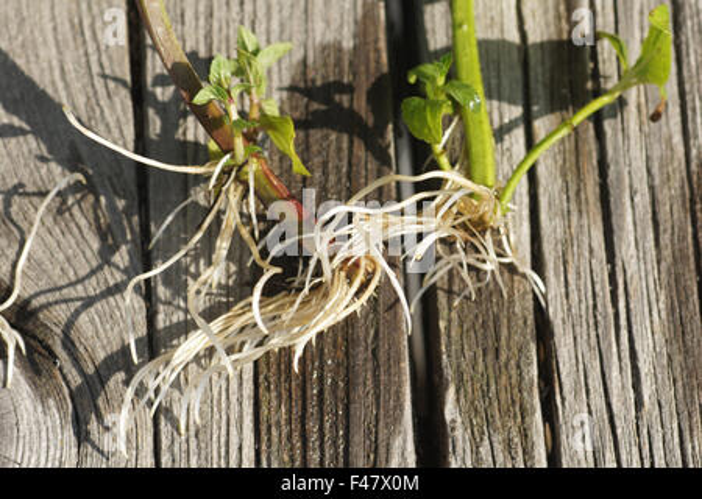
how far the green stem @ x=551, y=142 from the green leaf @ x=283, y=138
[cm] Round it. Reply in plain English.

The vector from the green stem @ x=551, y=142 to the green leaf @ x=283, y=138 has a length of 9 cm.

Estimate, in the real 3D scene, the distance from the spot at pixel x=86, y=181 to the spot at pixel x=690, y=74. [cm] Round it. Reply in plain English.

The distance separating the spot at pixel x=86, y=181 and the spot at pixel x=690, y=74 is roughly 22 cm.

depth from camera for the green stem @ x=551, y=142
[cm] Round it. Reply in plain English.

The distance between the lens and the green stem @ x=551, y=142 is 38 cm.

